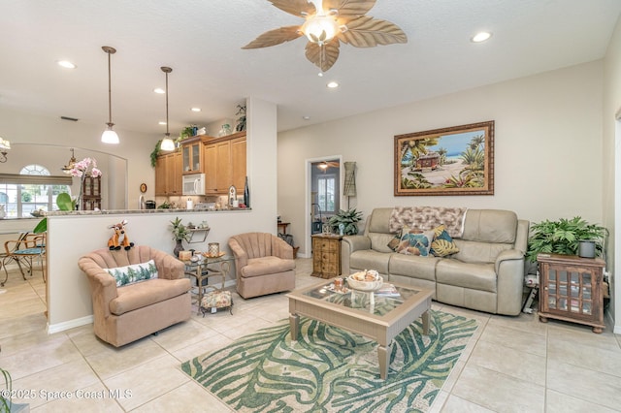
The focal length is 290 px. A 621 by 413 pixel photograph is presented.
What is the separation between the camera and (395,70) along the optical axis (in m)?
3.61

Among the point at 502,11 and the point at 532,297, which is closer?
the point at 502,11

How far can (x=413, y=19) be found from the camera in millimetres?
2598

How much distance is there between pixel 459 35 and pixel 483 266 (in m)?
2.49

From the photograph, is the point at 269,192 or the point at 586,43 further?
the point at 269,192

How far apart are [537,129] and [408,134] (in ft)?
5.48

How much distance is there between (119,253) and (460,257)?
407 cm

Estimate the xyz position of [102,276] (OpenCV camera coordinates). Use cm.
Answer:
(-178, 60, 250)

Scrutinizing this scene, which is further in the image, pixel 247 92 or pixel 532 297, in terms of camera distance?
pixel 247 92

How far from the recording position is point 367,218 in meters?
5.36

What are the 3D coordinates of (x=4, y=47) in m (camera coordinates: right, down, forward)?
(-3.17, -1.65, 3.03)

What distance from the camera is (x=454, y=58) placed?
3314 millimetres

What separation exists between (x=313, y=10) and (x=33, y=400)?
3.10 metres

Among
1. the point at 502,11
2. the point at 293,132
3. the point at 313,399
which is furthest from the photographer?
the point at 293,132

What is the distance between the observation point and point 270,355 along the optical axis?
2.39 m

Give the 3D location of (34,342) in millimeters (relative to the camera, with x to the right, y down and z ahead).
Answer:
(-2500, 1235, 2652)

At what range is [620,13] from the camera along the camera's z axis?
251cm

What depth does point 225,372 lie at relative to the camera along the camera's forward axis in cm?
216

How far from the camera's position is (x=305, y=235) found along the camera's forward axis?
6410 millimetres

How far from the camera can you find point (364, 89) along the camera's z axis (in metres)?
4.26

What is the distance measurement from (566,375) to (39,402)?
3.58 metres

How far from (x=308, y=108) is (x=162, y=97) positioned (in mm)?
2328

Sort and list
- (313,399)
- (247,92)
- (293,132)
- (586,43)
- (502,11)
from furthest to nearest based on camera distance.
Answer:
1. (293,132)
2. (247,92)
3. (586,43)
4. (502,11)
5. (313,399)
